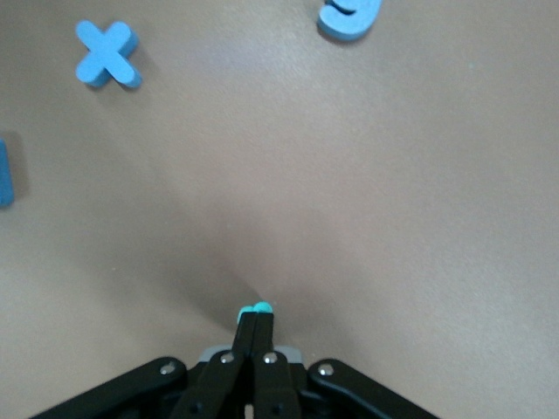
Q1. Can you tell if pixel <332, 96> is more than 37 centimetres away from the camera? Yes or no?
A1. No

Q2. Can you tell if pixel <298, 199> is more than 9 centimetres away from the camera? Yes or no?
A2. Yes

Q3. Can you tell if pixel <438, 285> is more than 9 centimetres away from the camera? Yes or no?
A3. Yes

Q4. Can you tell if pixel <485, 386> is more than 7 centimetres away from the camera? Yes or no?
A4. Yes

